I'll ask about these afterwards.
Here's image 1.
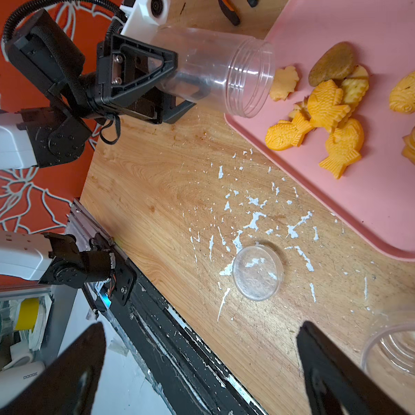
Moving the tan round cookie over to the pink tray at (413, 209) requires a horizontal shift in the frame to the right.
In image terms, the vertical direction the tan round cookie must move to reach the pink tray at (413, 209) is down.
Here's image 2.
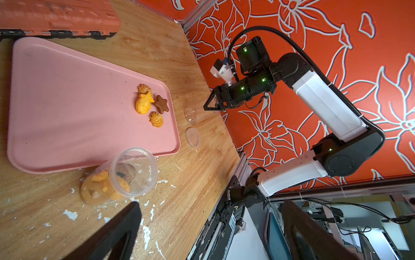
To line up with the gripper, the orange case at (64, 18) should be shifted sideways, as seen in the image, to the right.
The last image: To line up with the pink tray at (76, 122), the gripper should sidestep left.
